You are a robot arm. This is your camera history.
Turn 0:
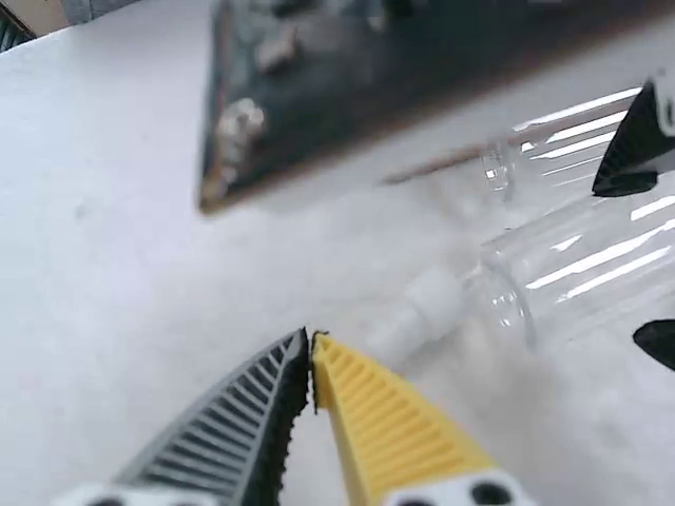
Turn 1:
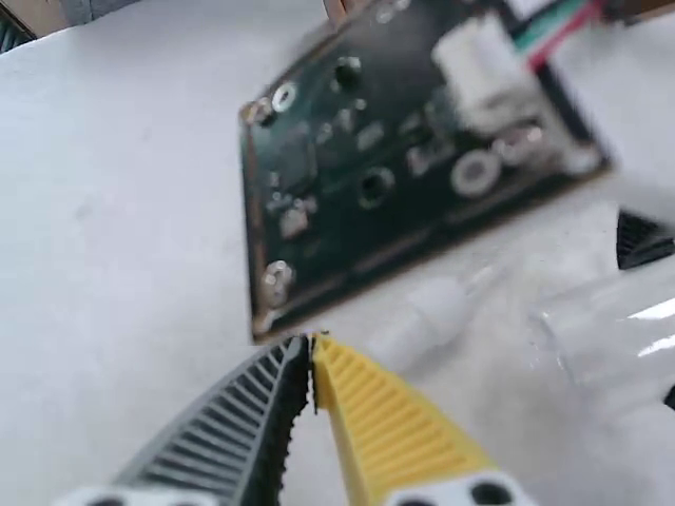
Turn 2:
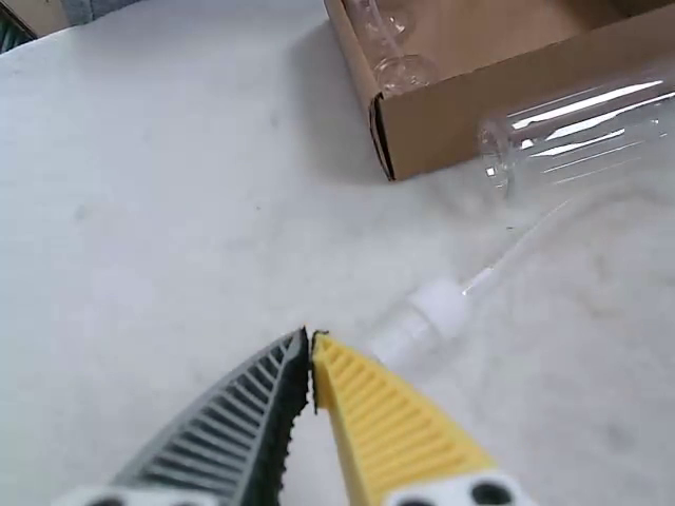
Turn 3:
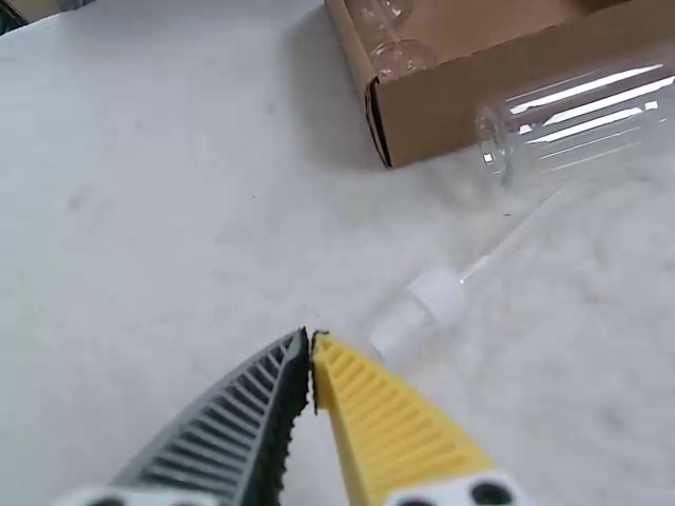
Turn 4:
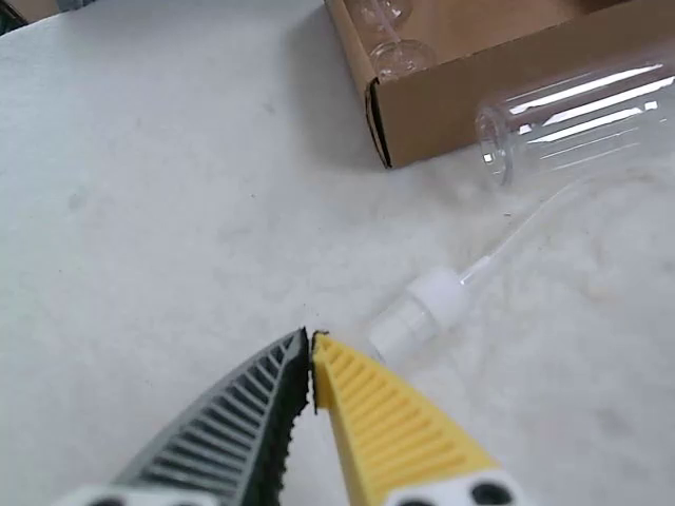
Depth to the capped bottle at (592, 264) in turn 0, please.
around 22 centimeters
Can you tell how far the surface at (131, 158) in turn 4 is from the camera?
around 34 centimeters
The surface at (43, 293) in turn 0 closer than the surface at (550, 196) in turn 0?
nope
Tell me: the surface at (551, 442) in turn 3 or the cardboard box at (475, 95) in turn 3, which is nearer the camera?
the surface at (551, 442) in turn 3
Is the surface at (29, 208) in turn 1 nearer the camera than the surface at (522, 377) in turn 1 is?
nope
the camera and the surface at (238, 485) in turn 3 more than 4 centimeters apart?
yep
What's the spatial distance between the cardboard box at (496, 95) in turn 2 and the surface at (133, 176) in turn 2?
around 25 centimeters
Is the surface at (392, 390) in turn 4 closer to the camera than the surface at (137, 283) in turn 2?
yep
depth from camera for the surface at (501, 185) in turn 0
around 26 centimeters
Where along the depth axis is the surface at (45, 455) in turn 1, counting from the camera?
around 24 centimeters
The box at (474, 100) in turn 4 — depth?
around 24 centimeters
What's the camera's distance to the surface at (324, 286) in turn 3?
around 25 centimeters
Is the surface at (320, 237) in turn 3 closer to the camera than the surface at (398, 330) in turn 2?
nope
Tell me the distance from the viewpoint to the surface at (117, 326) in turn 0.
around 27 centimeters
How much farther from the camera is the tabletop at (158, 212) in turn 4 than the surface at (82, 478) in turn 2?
7 centimeters
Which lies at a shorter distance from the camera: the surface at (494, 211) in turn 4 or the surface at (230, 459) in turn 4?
the surface at (230, 459) in turn 4
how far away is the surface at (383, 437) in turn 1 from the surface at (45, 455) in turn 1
around 23 centimeters
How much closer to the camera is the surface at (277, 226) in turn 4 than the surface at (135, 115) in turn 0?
10 centimeters
